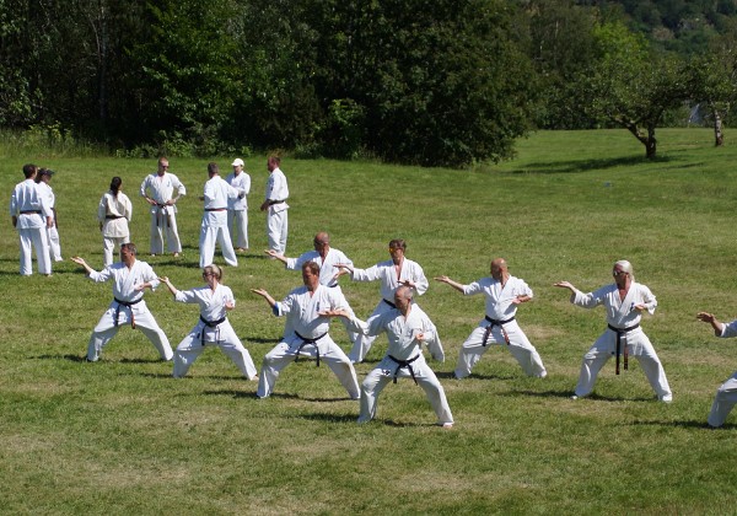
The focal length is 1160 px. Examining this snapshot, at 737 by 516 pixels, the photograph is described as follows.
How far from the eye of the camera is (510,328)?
18.1 m

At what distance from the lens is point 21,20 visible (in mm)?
53750

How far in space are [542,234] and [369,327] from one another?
18583 millimetres

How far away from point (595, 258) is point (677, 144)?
38266 mm

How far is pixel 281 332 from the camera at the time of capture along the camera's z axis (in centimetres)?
2166

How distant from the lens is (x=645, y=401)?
1698 centimetres

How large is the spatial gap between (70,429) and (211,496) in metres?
3.29

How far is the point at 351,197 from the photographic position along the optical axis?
40781mm

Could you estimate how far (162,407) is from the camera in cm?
1670

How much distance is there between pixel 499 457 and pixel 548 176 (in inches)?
1425

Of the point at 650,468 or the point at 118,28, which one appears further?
the point at 118,28

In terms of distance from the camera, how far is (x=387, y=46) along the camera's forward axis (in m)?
53.1

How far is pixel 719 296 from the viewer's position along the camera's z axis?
2525 cm

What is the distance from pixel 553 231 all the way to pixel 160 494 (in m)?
22.3

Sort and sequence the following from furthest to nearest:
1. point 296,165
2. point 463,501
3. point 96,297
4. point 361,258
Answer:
point 296,165
point 361,258
point 96,297
point 463,501

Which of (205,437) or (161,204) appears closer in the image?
(205,437)

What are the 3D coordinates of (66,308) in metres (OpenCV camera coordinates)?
(-6.06, 1.02, 23.39)

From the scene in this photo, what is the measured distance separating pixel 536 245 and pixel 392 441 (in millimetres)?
17500

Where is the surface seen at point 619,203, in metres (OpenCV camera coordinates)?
(8.65, -1.88, 40.12)

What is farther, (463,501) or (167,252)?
(167,252)

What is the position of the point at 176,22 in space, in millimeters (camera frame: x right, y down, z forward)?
(-8442, -10330, 51156)

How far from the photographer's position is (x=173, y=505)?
13.1 meters

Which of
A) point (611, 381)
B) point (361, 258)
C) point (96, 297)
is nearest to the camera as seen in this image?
point (611, 381)
